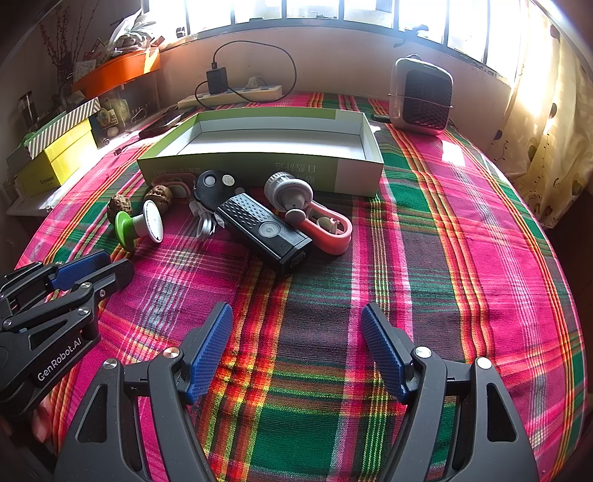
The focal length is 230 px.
Operator: Assess if the spot at (378, 266) is at a larger distance from the camera than the spot at (314, 376). (yes/no)
Robot: Yes.
Operator: closest to cam between the spot at (445, 147) and the spot at (274, 387)?
Robot: The spot at (274, 387).
Operator: Is it more than 60 millimetres from the camera to the spot at (400, 273)? (yes/no)
Robot: Yes.
Operator: Answer this for the image: the spot at (227, 134) closer to the camera than the spot at (124, 203)? (yes/no)
Robot: No.
